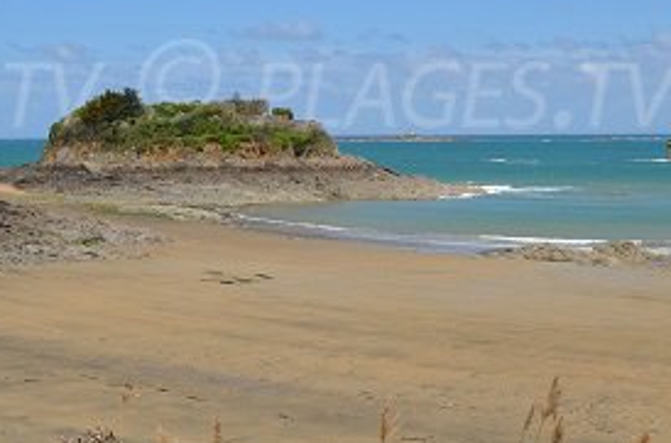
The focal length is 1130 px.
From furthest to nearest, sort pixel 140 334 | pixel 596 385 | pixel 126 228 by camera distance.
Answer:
pixel 126 228, pixel 140 334, pixel 596 385

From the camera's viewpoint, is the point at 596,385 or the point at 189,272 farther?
the point at 189,272

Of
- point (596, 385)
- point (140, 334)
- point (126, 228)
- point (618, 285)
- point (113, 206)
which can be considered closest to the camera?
point (596, 385)

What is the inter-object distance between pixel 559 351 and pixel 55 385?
315 inches

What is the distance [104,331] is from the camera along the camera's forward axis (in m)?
19.3

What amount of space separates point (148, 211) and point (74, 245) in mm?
21098

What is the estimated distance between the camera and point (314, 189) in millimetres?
73216

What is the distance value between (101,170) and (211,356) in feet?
202

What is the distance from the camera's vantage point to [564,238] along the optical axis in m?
40.2

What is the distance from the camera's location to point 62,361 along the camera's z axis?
16424mm

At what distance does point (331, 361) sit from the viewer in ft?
56.1

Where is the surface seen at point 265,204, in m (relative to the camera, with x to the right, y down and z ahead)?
(-4.07, -1.00, 65.67)

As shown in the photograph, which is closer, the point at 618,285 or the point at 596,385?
the point at 596,385

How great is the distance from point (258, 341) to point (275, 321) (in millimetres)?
2166

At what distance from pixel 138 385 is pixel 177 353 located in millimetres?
2603

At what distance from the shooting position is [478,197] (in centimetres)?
7013

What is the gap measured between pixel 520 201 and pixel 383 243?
25757mm

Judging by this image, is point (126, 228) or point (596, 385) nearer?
point (596, 385)

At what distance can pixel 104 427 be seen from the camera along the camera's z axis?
12401 mm

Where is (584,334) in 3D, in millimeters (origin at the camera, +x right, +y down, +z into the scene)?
(4253, 1918, 20060)

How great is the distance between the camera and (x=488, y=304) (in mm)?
23472

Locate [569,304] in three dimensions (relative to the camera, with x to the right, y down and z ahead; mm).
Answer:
(4765, 1684, 23821)

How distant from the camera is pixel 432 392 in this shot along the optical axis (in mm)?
15052
